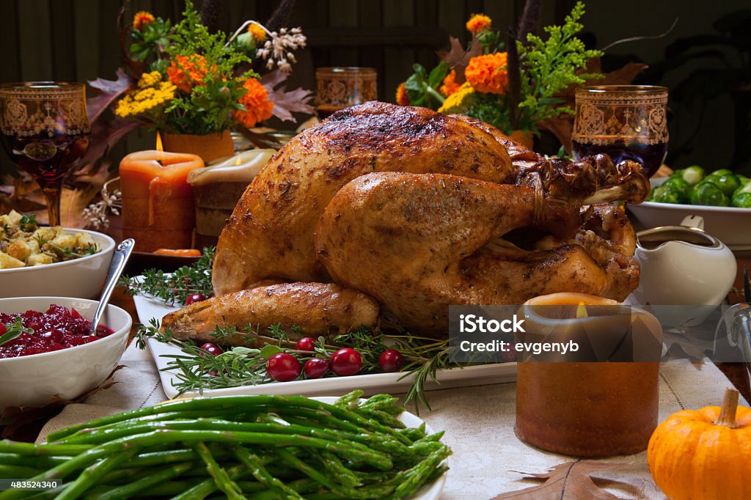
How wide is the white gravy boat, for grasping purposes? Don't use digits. Nine centimetres.
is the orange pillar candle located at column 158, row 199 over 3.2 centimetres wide Yes.
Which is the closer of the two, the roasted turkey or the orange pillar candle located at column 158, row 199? The roasted turkey.
